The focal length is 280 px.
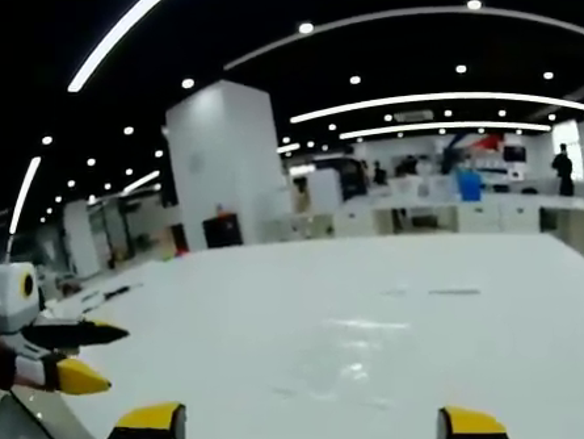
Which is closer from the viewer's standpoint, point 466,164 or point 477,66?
point 477,66

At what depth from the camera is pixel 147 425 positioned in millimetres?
65

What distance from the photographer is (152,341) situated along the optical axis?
0.53m

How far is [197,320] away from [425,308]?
52.3 cm

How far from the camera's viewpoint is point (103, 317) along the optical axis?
742 millimetres

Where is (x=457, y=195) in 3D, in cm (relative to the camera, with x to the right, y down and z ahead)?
(158.8, -30.3, 236.8)

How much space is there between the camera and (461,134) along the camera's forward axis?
5.34 m

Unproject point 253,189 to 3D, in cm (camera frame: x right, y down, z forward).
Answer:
(-42.9, -34.1, 313.3)

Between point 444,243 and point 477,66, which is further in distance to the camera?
point 477,66

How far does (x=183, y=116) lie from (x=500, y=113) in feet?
21.14

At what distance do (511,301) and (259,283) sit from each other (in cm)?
68.2

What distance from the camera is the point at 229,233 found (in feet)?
9.33

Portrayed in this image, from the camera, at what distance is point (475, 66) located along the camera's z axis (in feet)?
11.03

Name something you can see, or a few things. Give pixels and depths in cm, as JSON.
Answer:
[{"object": "bag", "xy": [353, 359], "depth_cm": 37.2}]

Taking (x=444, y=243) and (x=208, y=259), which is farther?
(x=208, y=259)

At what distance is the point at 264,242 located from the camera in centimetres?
317.4

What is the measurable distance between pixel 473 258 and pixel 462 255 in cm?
5.0

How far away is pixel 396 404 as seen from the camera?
25.8 cm
